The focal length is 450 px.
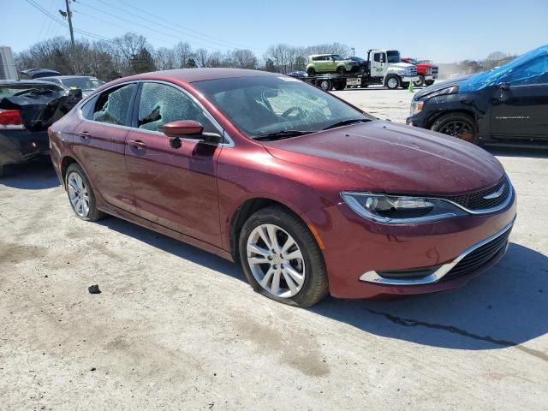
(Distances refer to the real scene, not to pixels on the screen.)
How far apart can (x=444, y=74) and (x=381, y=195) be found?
6410 cm

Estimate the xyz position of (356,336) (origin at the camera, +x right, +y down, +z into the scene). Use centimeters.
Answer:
(52, 82, 282)

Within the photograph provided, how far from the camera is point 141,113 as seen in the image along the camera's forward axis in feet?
13.2

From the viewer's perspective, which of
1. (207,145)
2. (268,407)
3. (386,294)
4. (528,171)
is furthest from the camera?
(528,171)

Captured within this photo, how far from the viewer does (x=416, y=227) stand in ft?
8.49

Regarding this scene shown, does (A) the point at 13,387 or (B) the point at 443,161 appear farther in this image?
(B) the point at 443,161

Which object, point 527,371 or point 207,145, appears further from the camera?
point 207,145

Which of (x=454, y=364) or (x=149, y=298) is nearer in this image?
(x=454, y=364)

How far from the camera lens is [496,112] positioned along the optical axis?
23.2 ft

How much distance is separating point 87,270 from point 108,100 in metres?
1.73

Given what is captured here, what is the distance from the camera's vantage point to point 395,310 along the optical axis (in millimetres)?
3066

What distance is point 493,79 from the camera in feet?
23.5

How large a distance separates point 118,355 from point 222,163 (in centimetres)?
143

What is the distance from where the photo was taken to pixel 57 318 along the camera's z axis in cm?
319

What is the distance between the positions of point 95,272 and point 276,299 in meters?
1.68

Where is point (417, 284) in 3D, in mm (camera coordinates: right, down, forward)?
(854, 471, 2686)

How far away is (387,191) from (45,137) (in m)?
6.20

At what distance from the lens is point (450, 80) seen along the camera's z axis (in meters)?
8.16

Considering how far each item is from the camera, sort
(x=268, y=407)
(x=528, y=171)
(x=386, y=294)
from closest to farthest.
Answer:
(x=268, y=407) → (x=386, y=294) → (x=528, y=171)

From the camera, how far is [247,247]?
3.26 metres

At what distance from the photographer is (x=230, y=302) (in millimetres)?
3275

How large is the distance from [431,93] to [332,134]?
486 cm

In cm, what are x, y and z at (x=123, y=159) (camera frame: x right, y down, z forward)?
(-136, -41, 409)
